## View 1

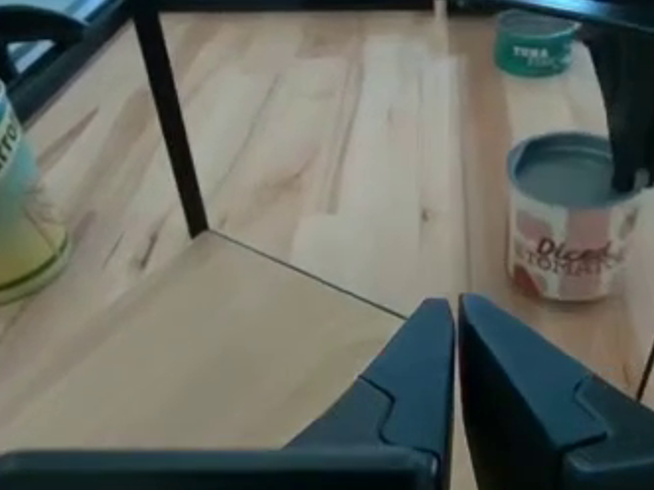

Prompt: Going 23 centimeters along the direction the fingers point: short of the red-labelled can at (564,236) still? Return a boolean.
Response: false

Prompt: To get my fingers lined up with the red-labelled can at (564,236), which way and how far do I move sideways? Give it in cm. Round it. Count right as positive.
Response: 7

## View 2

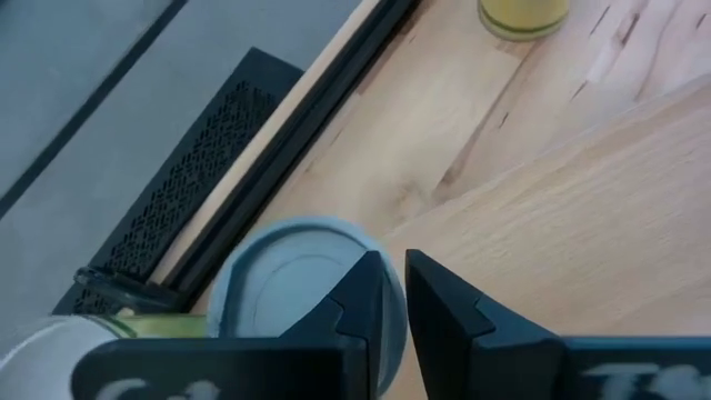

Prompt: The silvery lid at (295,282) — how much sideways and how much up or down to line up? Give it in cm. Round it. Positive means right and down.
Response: (-3, 1)

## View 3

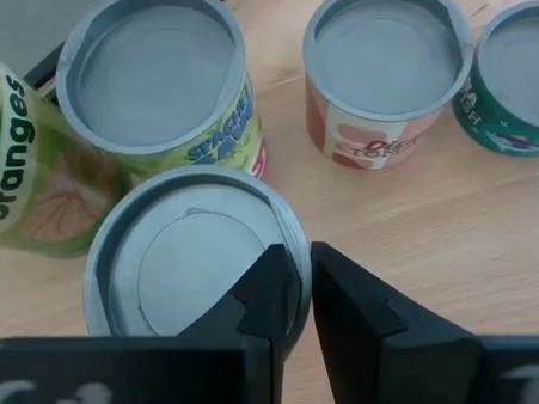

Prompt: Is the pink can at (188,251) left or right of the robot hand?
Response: left

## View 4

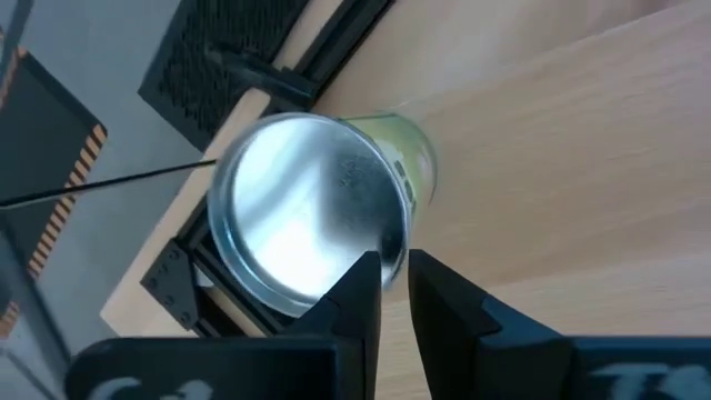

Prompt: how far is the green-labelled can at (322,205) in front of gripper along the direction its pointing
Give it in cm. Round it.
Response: 2

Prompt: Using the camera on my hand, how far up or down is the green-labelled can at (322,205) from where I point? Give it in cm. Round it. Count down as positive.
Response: -1

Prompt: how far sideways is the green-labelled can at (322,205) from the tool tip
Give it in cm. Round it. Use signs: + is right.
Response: -2

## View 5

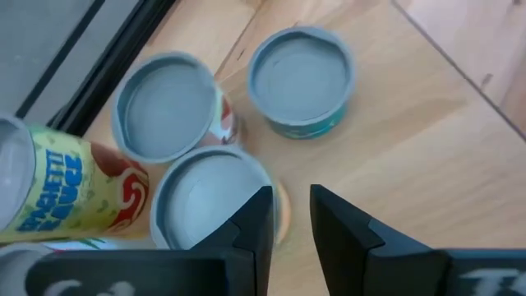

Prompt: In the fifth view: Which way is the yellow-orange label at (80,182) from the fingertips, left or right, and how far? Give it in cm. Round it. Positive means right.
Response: -11

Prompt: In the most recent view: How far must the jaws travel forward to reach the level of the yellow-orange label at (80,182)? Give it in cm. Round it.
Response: 3

